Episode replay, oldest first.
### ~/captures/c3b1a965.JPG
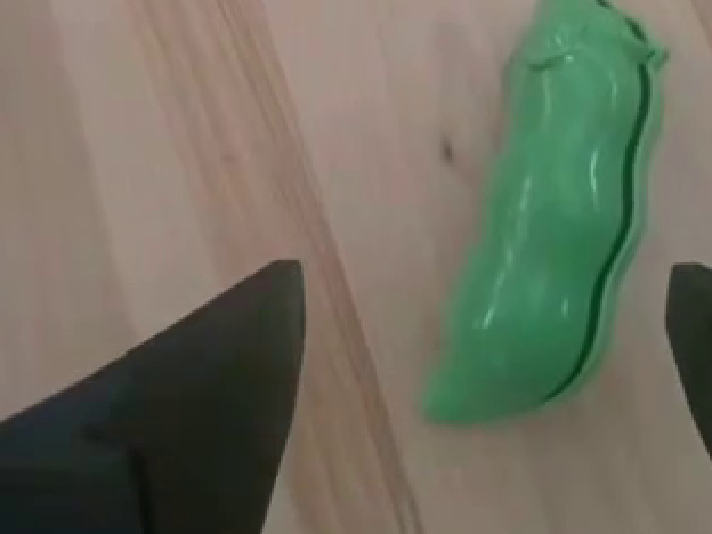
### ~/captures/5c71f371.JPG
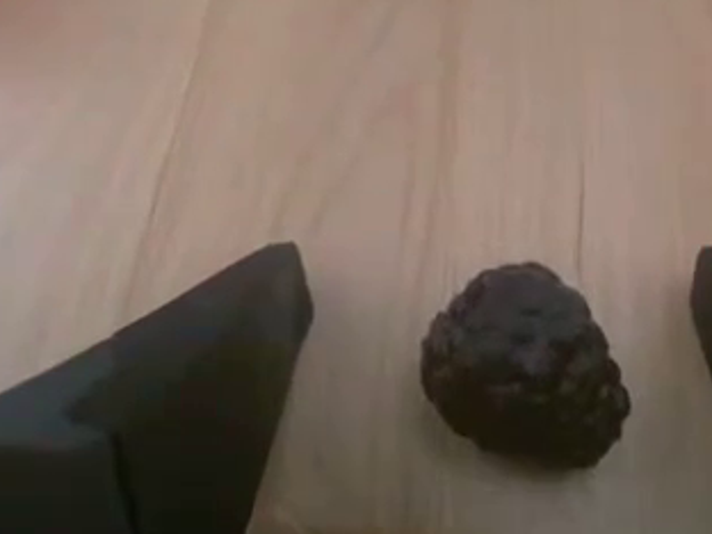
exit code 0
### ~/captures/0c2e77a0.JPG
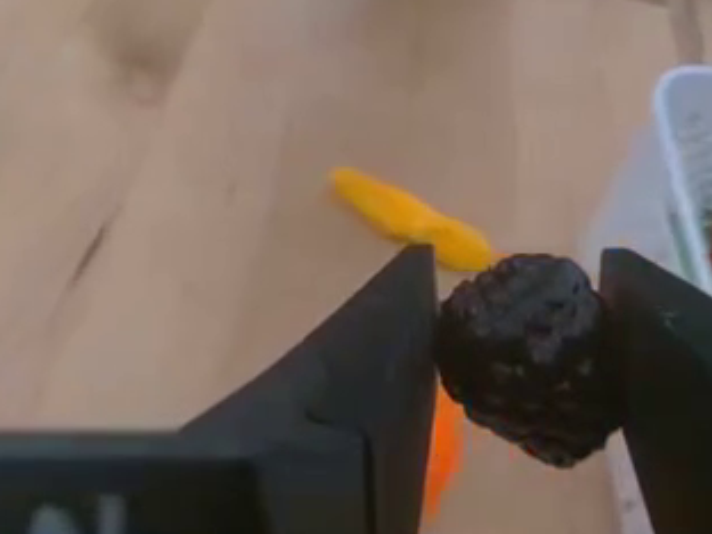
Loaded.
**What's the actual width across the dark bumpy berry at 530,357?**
Roughly 22 mm.

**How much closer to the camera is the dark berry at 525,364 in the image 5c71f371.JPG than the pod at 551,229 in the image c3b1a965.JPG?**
44 mm.

